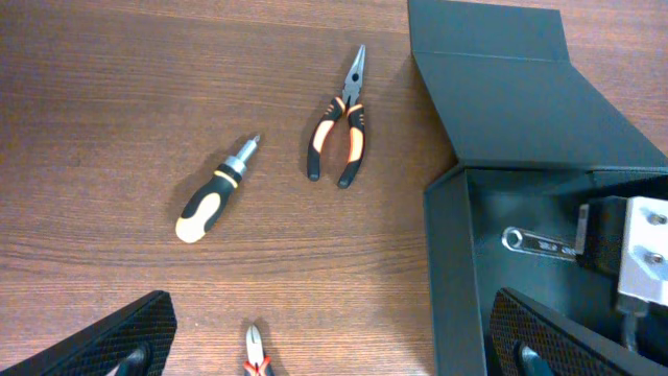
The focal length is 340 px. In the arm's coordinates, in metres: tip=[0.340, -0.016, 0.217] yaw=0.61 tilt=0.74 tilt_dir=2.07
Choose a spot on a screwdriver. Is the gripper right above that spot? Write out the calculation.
Screwdriver: at (203, 210)
Where the gripper would land: (307, 291)
Offset right in the picture ≈ -0.091 m
Offset up in the picture ≈ 0.066 m
Picture right, in the arm's axes = (cos(yaw), sin(yaw)) = (cos(0.61), sin(0.61)) = (0.820, 0.573)
Picture up, in the arm's axes = (-sin(yaw), cos(yaw)) = (-0.573, 0.820)
Move = offset right · picture right + offset up · picture up = -0.091 · (0.820, 0.573) + 0.066 · (-0.573, 0.820) = (-0.112, 0.002) m
Target = tip + move = (0.340, -0.016) + (-0.112, 0.002) = (0.228, -0.014) m
Length of the move = √((-0.112)² + 0.002²) = 0.112 m
Lined up (within 0.02 m)? 0.112 ≥ 0.02, so no
